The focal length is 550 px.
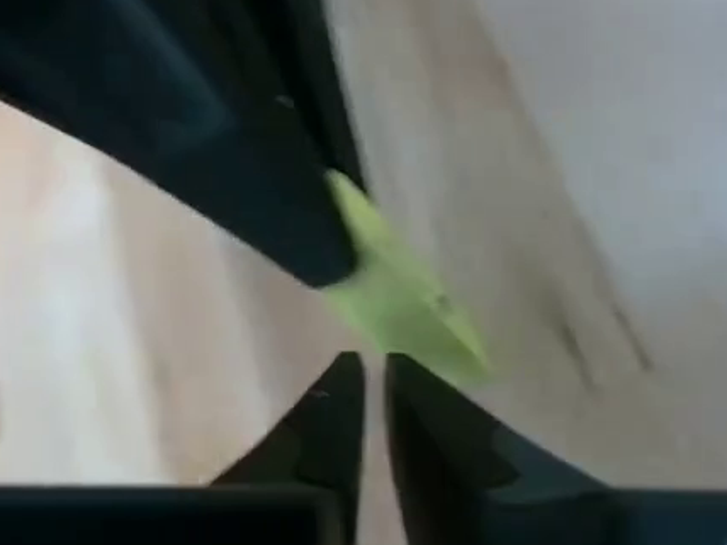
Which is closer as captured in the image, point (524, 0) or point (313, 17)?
point (313, 17)

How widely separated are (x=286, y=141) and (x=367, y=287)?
0.114 ft

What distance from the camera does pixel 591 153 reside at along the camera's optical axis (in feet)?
0.38

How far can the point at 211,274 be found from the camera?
0.526 feet

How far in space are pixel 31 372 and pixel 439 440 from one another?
0.19 m

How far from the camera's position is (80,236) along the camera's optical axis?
0.636 feet

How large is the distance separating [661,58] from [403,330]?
72 millimetres

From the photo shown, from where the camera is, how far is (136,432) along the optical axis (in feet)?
0.55

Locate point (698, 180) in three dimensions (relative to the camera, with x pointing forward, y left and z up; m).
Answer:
(0.105, -0.061, 0.017)

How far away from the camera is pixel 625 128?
0.11 metres

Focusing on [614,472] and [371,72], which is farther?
[371,72]

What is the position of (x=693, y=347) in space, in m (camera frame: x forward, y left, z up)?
(0.103, -0.059, -0.013)

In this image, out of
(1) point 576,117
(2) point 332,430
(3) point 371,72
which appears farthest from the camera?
(3) point 371,72

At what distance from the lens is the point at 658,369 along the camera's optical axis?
105mm

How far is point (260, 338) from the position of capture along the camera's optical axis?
0.15 metres

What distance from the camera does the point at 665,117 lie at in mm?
109

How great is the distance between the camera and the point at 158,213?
175mm

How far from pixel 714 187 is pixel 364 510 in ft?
0.31

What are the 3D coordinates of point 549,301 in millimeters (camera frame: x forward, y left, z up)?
(115, -37, -6)

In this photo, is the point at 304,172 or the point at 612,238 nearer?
the point at 304,172

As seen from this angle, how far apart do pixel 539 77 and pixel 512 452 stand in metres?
0.09

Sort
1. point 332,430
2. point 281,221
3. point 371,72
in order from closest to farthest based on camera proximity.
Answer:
point 332,430, point 281,221, point 371,72

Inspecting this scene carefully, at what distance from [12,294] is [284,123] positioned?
18.6cm
